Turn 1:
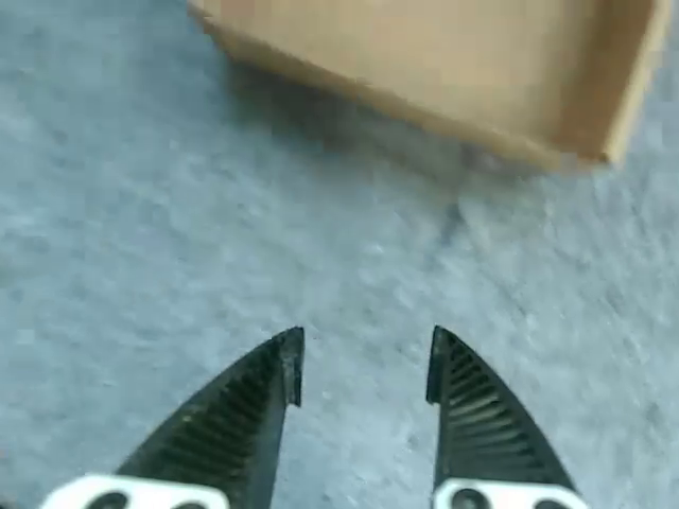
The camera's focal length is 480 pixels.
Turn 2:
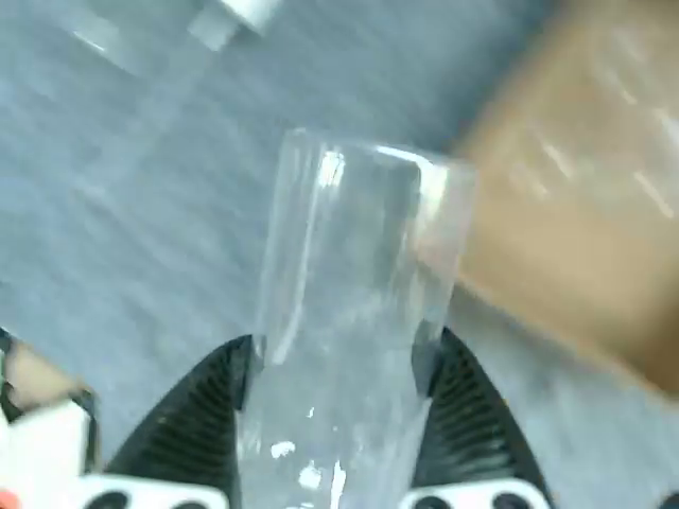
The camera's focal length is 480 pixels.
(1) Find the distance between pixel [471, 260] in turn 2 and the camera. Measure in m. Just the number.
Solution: 0.233
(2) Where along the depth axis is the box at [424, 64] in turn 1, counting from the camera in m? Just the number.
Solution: 0.200
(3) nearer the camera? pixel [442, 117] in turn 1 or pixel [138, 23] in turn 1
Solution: pixel [442, 117] in turn 1
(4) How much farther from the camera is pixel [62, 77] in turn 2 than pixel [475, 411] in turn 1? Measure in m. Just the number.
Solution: 0.121
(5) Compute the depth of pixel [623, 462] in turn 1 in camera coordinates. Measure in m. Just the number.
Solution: 0.218
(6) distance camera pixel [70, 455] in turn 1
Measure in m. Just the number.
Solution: 0.210
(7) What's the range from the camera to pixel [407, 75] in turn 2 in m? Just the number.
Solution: 0.216
